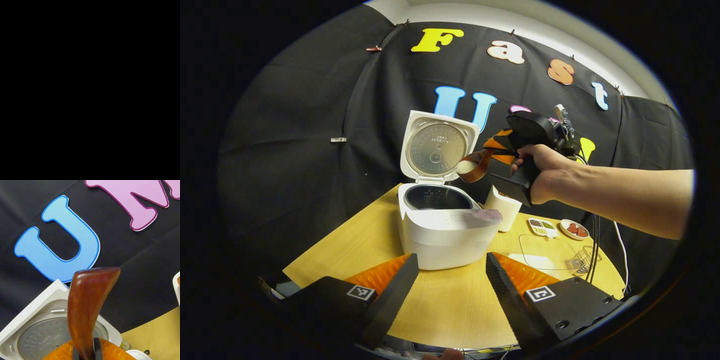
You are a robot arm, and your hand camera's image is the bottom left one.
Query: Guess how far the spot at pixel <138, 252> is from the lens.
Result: 50.4 cm
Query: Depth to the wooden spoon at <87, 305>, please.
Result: 9.0 cm
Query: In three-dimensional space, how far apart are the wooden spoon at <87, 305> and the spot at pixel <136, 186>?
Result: 50.4 cm
